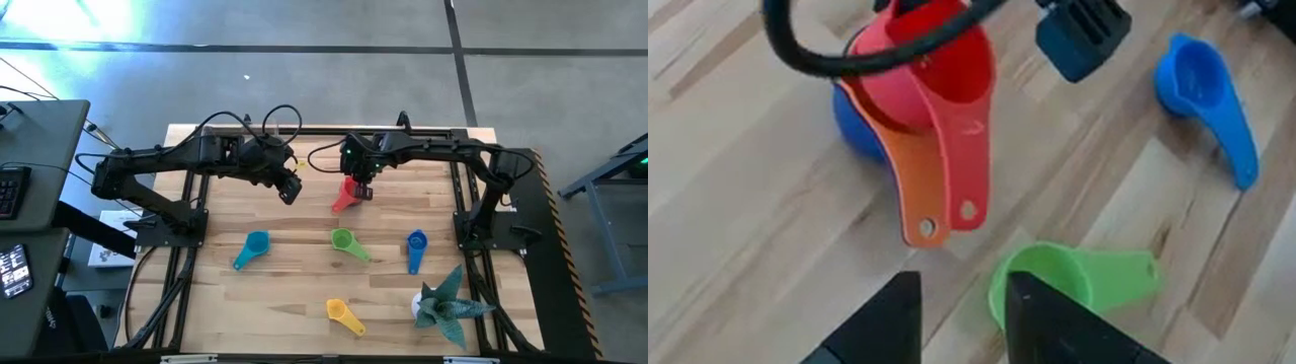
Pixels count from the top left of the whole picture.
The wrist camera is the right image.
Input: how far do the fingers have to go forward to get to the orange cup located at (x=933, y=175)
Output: Around 9.2 in forward.
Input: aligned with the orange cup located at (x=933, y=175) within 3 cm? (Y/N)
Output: N
